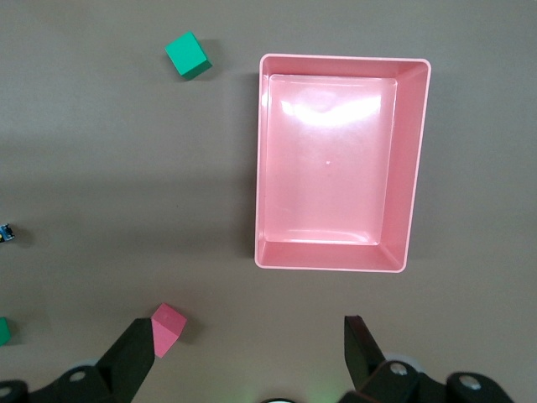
At a 20 millimeters opening, is the green cube at (187, 54) narrow enough for the gripper fingers? Answer yes or no.
no
Compared to the pink bin at (341, 117), which way vertically is the green cube at (187, 54) in the image, down or up?
up
Toward the green cube at (187, 54): must the pink bin at (341, 117) shift left or right in the frame?
left
